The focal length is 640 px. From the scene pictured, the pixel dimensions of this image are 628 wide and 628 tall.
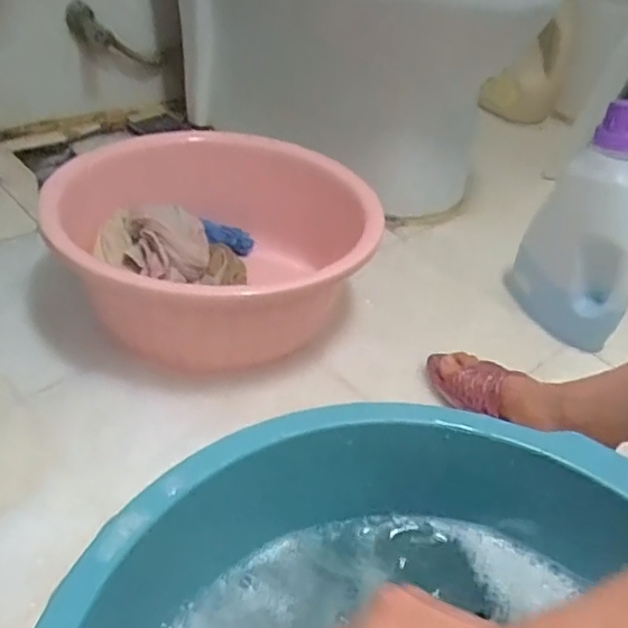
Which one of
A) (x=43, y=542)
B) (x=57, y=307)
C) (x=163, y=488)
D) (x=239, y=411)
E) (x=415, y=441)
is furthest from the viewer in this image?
(x=57, y=307)

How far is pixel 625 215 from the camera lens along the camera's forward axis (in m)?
0.70

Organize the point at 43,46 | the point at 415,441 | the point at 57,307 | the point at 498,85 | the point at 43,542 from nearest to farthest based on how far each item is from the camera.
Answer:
1. the point at 415,441
2. the point at 43,542
3. the point at 57,307
4. the point at 43,46
5. the point at 498,85

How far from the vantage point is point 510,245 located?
40.35 inches

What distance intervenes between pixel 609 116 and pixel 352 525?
53.1cm

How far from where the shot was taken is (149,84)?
1.22m

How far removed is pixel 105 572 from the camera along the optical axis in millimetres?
317

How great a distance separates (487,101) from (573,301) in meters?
0.77

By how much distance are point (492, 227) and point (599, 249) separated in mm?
339

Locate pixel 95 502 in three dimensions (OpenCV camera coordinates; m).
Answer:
(-0.192, 0.166, 0.560)

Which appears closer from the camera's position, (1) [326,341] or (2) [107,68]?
(1) [326,341]

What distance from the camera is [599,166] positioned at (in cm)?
71.6

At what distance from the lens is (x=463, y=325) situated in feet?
2.81

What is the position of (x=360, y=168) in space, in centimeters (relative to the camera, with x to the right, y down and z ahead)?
(9.2, -28.7, 125.7)

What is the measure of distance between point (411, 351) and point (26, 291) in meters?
0.47

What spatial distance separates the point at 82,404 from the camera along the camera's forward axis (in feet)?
2.14

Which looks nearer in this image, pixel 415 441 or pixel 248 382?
pixel 415 441

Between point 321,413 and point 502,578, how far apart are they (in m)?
0.17

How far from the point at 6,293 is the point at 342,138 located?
0.66 meters

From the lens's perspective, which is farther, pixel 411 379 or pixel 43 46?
pixel 43 46

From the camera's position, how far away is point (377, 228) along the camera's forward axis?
737 millimetres

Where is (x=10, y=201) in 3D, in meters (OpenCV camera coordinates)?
(-0.452, -0.168, 0.949)

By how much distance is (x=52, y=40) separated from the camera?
1123mm
